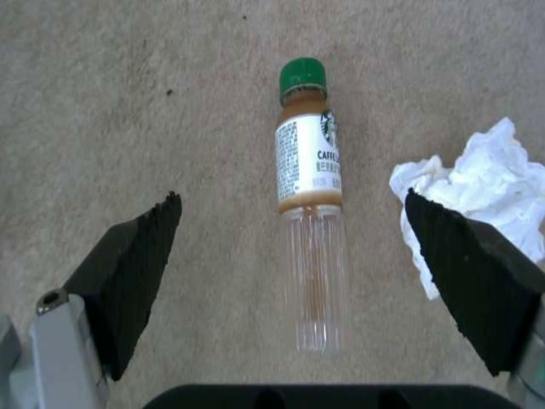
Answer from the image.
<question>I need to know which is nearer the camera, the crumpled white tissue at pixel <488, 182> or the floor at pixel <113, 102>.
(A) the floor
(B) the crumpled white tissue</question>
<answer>B</answer>
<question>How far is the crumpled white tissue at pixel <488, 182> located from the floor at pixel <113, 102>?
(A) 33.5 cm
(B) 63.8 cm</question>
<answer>A</answer>
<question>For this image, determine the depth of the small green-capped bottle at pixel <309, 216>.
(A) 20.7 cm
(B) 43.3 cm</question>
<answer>A</answer>
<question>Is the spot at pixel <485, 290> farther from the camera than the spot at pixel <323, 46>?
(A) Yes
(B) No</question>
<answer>B</answer>
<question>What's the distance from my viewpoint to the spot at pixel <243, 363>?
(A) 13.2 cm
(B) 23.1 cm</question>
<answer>B</answer>
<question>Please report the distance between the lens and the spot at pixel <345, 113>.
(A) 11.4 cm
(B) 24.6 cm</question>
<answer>B</answer>
